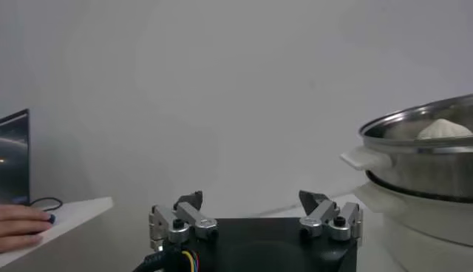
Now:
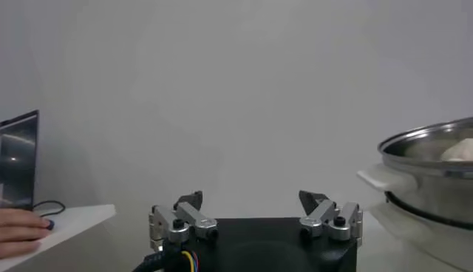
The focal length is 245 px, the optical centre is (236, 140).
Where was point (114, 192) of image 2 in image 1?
[110, 186]
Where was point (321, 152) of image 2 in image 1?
[309, 138]
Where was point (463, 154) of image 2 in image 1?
[435, 132]
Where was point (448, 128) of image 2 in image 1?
[423, 111]
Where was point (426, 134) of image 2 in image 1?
[403, 117]
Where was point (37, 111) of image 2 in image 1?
[27, 110]
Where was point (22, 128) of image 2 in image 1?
[10, 128]
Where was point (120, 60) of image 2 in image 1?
[107, 56]
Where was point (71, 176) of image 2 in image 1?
[65, 172]
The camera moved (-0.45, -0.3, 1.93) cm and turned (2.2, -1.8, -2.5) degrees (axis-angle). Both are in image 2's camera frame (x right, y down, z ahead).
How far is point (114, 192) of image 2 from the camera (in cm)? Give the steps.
Match in image 1: (110, 186)
Lens distortion: small
With the camera's turn undone = (110, 186) rotated by (-2.2, 1.8, 2.5) degrees = (117, 190)
Disparity in x = 117 − 114 = 3 px, too small to triangulate
Depth by eye ≈ 71.7 cm
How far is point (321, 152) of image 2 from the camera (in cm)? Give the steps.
Match in image 1: (309, 138)
Lens distortion: small
With the camera's turn undone = (309, 138) rotated by (-2.2, 1.8, 2.5) degrees = (317, 151)
Disparity in x = 317 − 321 = -4 px, too small to triangulate
Depth by eye ≈ 65.3 cm
